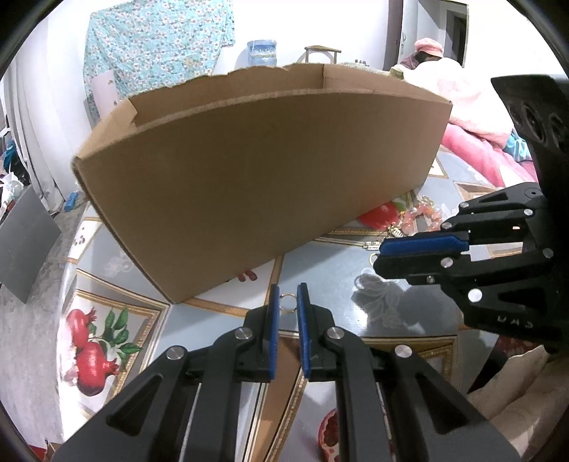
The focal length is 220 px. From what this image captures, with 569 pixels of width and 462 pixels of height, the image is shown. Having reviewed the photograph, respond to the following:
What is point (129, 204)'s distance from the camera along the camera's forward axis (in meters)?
0.071

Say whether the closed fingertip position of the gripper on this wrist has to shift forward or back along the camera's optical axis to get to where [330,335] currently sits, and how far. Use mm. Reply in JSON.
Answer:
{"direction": "back", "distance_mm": 57}

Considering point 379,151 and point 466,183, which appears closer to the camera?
point 379,151

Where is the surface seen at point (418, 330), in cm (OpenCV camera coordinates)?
(8.9, 6.1, 11.7)

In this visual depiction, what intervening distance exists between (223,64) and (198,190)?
2.019m

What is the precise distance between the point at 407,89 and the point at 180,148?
255 millimetres

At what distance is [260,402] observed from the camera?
0.309 feet

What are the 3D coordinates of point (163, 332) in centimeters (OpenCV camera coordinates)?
(-7.9, 6.1, 11.8)

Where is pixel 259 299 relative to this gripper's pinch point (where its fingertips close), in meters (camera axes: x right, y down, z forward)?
(-0.016, 0.004, 0.006)

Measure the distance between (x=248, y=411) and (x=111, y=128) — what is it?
204 mm

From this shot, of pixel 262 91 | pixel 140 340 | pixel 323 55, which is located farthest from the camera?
pixel 323 55

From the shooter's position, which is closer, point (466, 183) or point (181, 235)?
point (181, 235)

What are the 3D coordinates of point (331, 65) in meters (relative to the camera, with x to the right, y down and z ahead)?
(0.071, -0.266, 0.250)

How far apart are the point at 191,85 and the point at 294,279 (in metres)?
0.269

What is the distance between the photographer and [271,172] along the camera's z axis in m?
0.100

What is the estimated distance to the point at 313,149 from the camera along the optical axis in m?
0.102

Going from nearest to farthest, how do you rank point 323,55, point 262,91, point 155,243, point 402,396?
1. point 402,396
2. point 155,243
3. point 262,91
4. point 323,55

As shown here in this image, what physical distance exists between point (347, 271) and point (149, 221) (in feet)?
0.419

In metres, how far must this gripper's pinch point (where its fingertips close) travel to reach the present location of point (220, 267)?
0.043

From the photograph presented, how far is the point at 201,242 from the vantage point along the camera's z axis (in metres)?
0.107

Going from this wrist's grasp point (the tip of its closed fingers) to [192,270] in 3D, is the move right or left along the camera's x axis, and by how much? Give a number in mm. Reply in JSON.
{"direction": "left", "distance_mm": 53}

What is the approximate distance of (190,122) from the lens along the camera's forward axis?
0.064m

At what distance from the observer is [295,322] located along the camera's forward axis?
0.127 metres

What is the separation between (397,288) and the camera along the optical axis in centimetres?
13.9

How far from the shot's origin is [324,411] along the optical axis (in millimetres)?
90

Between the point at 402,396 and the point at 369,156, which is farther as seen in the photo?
the point at 369,156

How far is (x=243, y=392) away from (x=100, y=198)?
0.384ft
